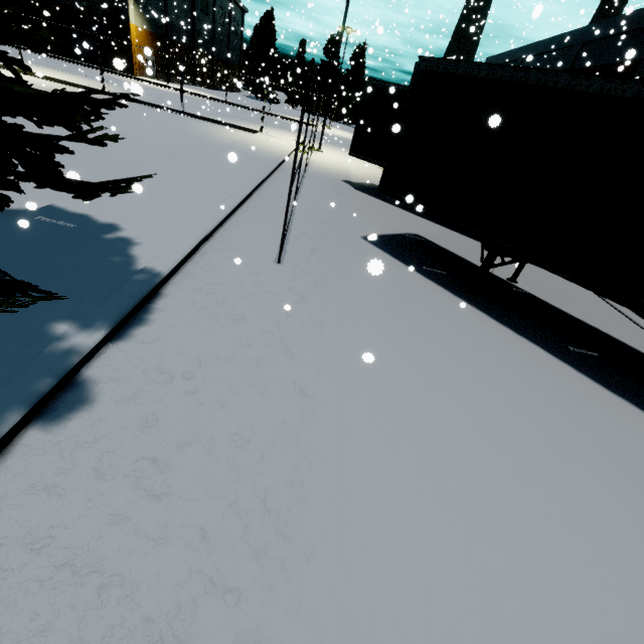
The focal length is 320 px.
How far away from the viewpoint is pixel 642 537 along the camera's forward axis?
3.36m

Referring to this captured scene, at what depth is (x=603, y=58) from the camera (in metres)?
20.8

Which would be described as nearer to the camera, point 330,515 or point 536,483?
point 330,515

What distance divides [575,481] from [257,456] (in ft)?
12.2

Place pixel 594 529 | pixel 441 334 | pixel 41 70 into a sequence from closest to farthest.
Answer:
pixel 594 529 → pixel 441 334 → pixel 41 70

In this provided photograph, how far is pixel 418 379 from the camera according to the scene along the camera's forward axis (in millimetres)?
4648

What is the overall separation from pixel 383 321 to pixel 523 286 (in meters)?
5.67

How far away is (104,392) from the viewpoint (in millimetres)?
3213

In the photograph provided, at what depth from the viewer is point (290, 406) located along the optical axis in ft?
11.9

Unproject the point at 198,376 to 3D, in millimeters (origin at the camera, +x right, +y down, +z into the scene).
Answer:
(-1398, 622, 3652)

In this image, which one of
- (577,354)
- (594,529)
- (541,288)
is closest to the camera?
(594,529)

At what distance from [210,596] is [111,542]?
2.62ft

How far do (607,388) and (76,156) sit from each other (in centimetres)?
1388

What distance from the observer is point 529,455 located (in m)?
3.96

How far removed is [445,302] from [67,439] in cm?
661

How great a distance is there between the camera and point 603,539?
3.25 metres

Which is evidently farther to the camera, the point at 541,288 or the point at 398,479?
the point at 541,288

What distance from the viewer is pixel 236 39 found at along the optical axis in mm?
73562

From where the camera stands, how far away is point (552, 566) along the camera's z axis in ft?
9.57

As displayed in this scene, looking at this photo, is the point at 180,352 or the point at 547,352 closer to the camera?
the point at 180,352

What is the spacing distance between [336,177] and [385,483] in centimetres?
1496

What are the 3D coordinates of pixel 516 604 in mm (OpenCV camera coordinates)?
(1584, 2296, 2619)

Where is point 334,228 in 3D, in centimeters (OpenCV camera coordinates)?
(37, -273, 943)
